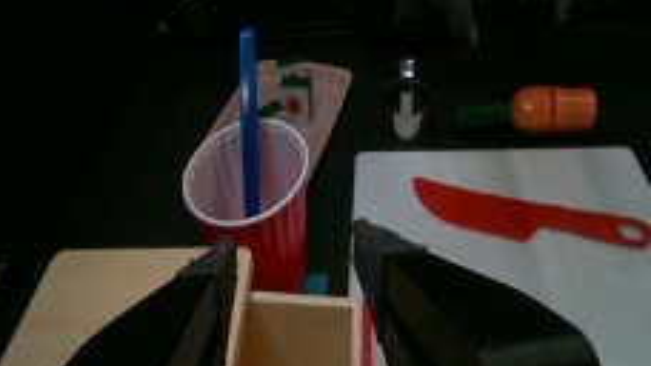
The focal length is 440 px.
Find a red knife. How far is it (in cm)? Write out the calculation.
Pixel: (515, 218)
Opposite edges: (527, 238), (533, 204)
Apparent span = √((533 − 527)² + (238 − 204)²) = 35 px
Physical span ≈ 2.7 cm
Distance = focal length × physical span ÷ apparent span = 440 × 2.7 ÷ 35 = 33.9 cm
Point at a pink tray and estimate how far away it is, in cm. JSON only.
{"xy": [329, 84], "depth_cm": 54.7}
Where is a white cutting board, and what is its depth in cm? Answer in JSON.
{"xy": [603, 290], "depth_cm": 32.3}
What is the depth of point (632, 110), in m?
0.432
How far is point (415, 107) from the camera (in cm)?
45.2
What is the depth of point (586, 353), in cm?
7.3
